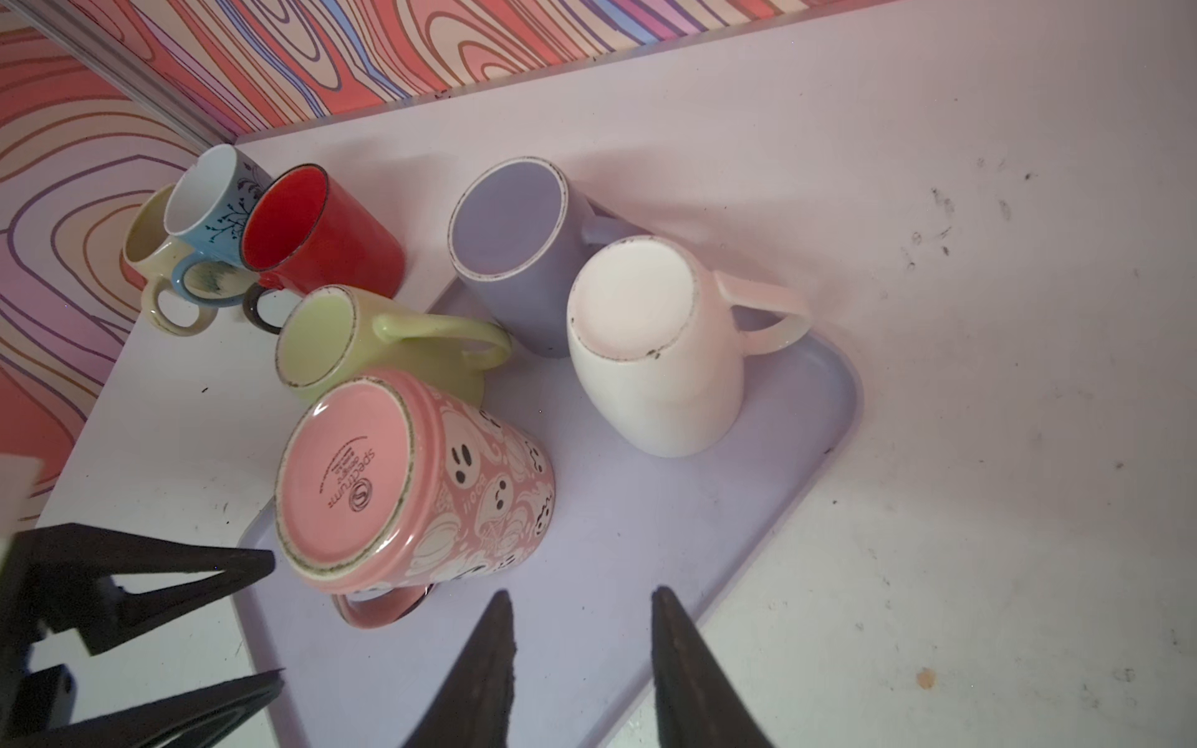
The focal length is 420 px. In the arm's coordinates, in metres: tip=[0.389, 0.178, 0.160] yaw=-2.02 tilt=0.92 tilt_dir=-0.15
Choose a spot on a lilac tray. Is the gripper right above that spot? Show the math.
Lilac tray: pixel (654, 520)
Spot straight below the gripper: (668, 582)
Gap right in the image ~ -0.004 m
Gap up in the image ~ 0.028 m
Image right, in the arm's axes = (cos(yaw), sin(yaw)) = (cos(-2.02), sin(-2.02)) = (-0.434, -0.901)
Image up, in the arm's axes = (-sin(yaw), cos(yaw)) = (0.901, -0.434)
Move = gap right * image right + gap up * image up = -0.004 * (-0.434, -0.901) + 0.028 * (0.901, -0.434) = (0.027, -0.009) m
Goal = tip + move = (0.389, 0.178) + (0.027, -0.009) = (0.416, 0.169) m
Length of the move = sqrt(0.027**2 + (-0.009)**2) = 0.028 m
Lined up (within 0.02 m)? 0.028 >= 0.02, so no
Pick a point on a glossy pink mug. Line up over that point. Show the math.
Glossy pink mug: pixel (413, 489)
Spot straight below the gripper: (668, 582)
Gap right in the image ~ -0.072 m
Gap up in the image ~ 0.033 m
Image right, in the arm's axes = (cos(yaw), sin(yaw)) = (cos(-2.02), sin(-2.02)) = (-0.434, -0.901)
Image up, in the arm's axes = (-sin(yaw), cos(yaw)) = (0.901, -0.434)
Move = gap right * image right + gap up * image up = -0.072 * (-0.434, -0.901) + 0.033 * (0.901, -0.434) = (0.061, 0.051) m
Goal = tip + move = (0.389, 0.178) + (0.061, 0.051) = (0.450, 0.229) m
Length of the move = sqrt(0.061**2 + 0.051**2) = 0.080 m
Lined up before moving (within 0.02 m)? 0.080 >= 0.02, so no
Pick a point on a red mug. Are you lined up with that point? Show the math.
Red mug: pixel (313, 240)
Spot straight below the gripper: (668, 582)
Gap right in the image ~ -0.214 m
Gap up in the image ~ 0.205 m
Image right, in the arm's axes = (cos(yaw), sin(yaw)) = (cos(-2.02), sin(-2.02)) = (-0.434, -0.901)
Image up, in the arm's axes = (-sin(yaw), cos(yaw)) = (0.901, -0.434)
Move = gap right * image right + gap up * image up = -0.214 * (-0.434, -0.901) + 0.205 * (0.901, -0.434) = (0.278, 0.104) m
Goal = tip + move = (0.389, 0.178) + (0.278, 0.104) = (0.667, 0.282) m
Length of the move = sqrt(0.278**2 + 0.104**2) = 0.297 m
Lined up (within 0.02 m)? 0.297 >= 0.02, so no
